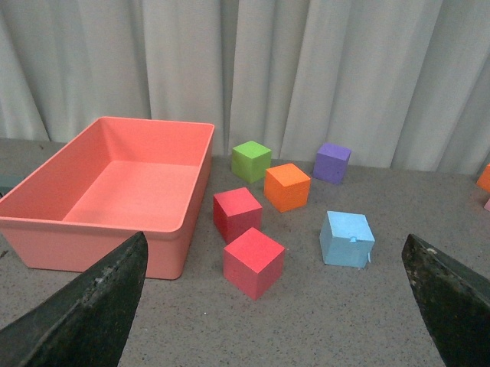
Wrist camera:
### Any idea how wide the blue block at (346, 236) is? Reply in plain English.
It measures about 82 mm.

